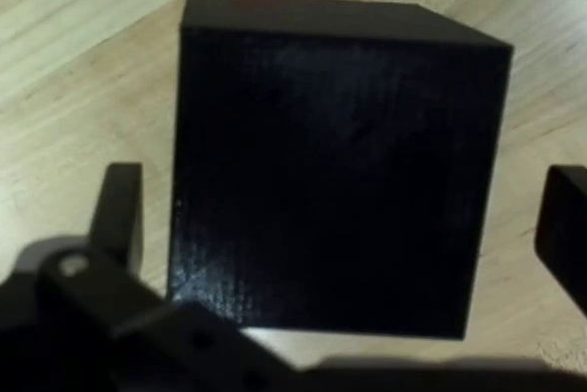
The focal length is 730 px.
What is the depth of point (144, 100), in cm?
27.2
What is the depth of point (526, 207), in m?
0.277
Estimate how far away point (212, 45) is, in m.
0.142
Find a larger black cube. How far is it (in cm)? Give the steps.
Position in the image: (343, 92)
Endpoints: (175, 155), (491, 175)
Apparent size = sqrt((491 - 175)**2 + (175 - 155)**2) = 317 px
Real size ~ 6.5 cm
Distance = focal length * real size / apparent size = 730 * 6.5 / 317 = 15.0 cm
